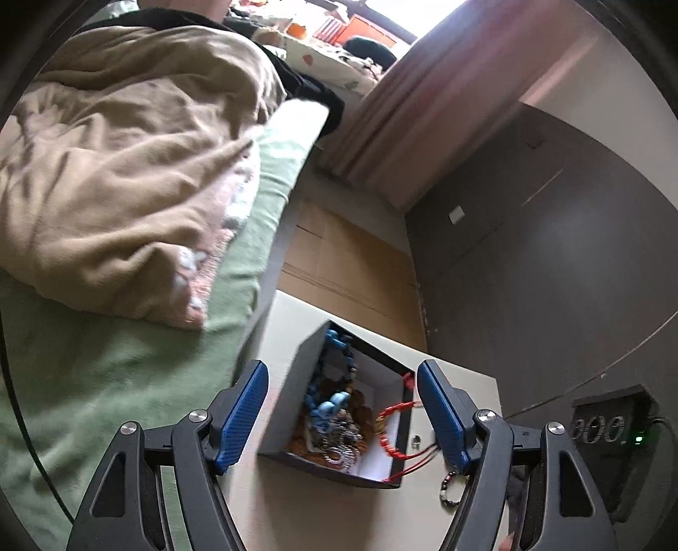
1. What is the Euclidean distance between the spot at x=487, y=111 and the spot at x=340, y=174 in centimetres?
96 centimeters.
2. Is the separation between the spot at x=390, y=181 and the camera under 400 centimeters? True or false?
True.
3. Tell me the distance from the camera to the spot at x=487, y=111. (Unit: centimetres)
101 centimeters.
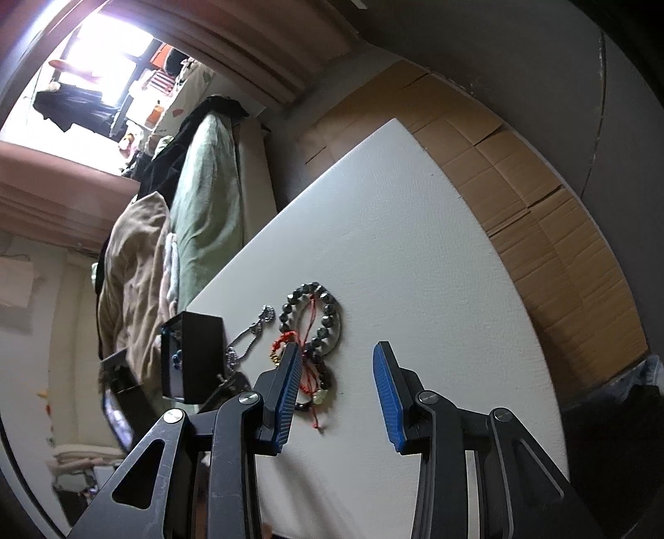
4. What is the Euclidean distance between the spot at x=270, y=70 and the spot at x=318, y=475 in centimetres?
156 centimeters.
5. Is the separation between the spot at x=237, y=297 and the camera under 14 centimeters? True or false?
False.
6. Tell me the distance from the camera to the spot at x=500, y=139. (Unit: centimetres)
51 centimeters.
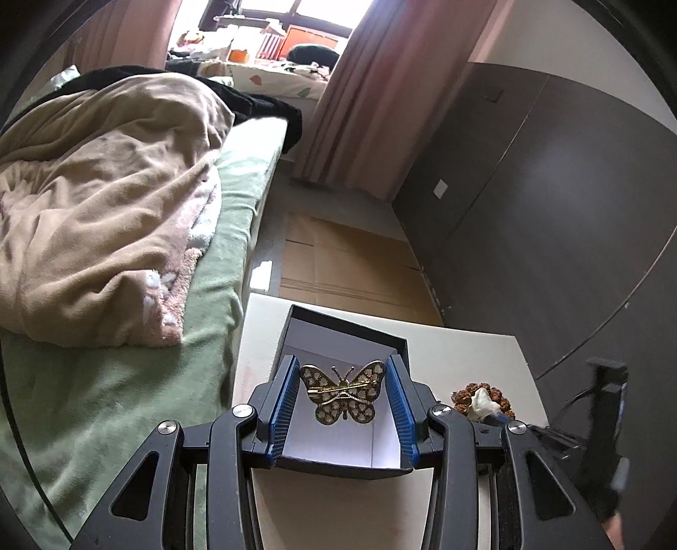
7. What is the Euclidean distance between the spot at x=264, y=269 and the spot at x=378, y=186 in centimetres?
98 centimeters.
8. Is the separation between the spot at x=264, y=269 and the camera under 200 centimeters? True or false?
True.
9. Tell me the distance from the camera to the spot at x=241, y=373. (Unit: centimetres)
20 centimeters.
